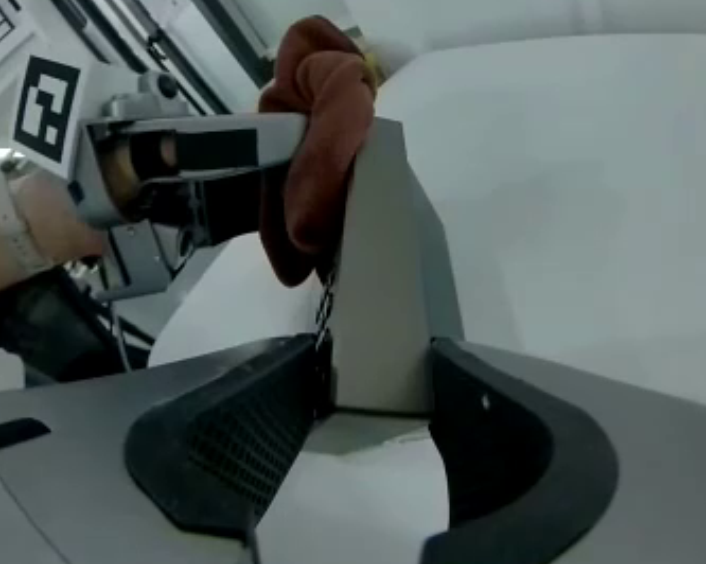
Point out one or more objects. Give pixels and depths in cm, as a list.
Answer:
- cloth (316,147): 13.9 cm

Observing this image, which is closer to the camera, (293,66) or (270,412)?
(270,412)

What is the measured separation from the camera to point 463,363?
87mm

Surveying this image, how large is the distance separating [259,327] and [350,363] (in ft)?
0.734

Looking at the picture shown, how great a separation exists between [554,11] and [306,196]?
41.5 cm

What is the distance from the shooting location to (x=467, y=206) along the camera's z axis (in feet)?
0.796

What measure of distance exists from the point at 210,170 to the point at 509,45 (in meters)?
0.413

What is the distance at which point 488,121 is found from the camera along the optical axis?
0.274 metres

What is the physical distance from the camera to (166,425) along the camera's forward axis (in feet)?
0.187

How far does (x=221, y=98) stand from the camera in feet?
5.342

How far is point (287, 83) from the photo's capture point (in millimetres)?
148

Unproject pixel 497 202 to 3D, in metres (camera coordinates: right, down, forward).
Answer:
(0.112, -0.057, 0.229)

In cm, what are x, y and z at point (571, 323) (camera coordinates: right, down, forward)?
(12.3, 3.0, 16.7)

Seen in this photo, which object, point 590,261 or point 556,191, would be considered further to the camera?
point 556,191

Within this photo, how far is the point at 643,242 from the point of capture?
15.6 centimetres

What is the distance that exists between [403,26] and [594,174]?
39.9cm

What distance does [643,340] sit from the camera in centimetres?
13.9

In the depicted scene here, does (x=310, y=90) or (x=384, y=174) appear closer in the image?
(x=384, y=174)
